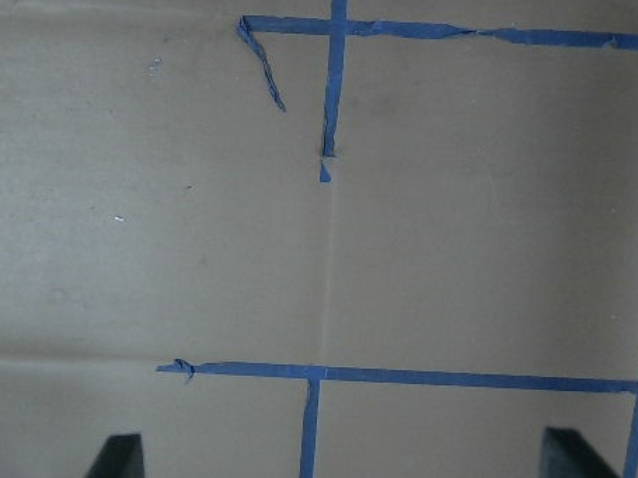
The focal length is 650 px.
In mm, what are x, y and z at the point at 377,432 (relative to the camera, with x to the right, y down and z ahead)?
(43, 142, 488)

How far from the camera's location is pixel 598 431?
1.622 ft

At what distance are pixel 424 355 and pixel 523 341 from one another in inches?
2.81

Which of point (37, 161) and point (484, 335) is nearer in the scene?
point (37, 161)

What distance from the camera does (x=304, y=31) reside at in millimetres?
419

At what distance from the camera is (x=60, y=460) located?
19.04 inches

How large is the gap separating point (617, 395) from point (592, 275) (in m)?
0.095

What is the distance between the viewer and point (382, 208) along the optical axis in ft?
1.472

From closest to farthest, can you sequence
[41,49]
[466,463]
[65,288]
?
1. [41,49]
2. [65,288]
3. [466,463]

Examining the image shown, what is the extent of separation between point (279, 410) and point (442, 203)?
189mm

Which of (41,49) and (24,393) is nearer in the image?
(41,49)

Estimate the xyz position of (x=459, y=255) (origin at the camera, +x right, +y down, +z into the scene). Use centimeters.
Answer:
(9.7, 1.2, 45.9)

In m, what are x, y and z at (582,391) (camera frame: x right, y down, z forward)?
(0.191, 0.111, 0.487)

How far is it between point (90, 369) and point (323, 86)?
260mm

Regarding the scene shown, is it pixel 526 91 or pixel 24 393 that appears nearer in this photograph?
pixel 526 91

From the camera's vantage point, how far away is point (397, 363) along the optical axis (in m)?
0.476

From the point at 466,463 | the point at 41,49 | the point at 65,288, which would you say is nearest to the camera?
the point at 41,49

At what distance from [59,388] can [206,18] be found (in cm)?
28.2

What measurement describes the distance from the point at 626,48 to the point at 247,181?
0.264 meters

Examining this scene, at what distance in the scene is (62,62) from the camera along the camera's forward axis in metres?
0.417

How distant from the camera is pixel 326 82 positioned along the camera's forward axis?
0.427 m

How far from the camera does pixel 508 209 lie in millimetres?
453

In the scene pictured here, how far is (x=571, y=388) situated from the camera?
48.6 cm
